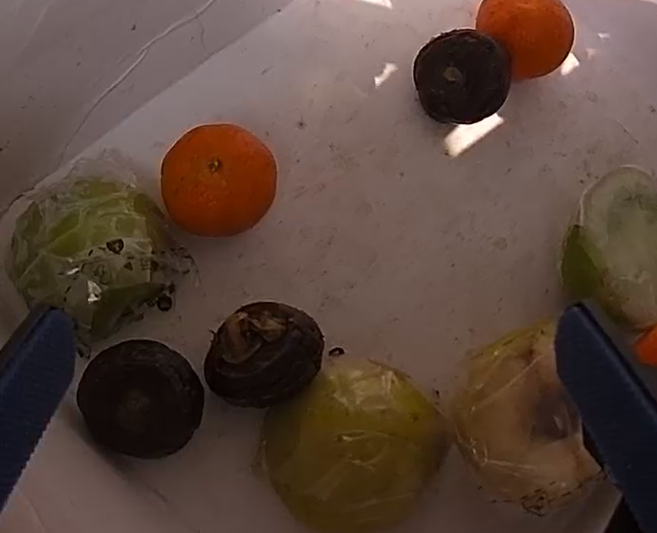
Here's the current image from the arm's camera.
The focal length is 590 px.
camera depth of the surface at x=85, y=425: 18.9 centimeters
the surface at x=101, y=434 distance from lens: 17.4 centimeters
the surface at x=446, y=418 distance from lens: 19.1 centimeters
